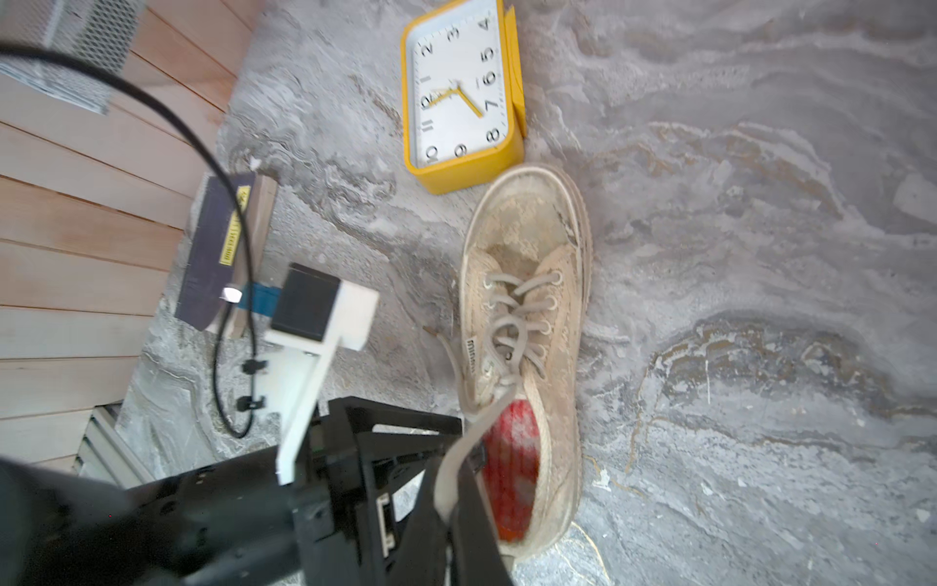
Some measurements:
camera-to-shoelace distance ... 20.6 centimeters
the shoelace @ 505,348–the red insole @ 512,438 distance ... 4.9 centimeters
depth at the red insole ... 18.0 centimeters
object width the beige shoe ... 7.1 centimeters
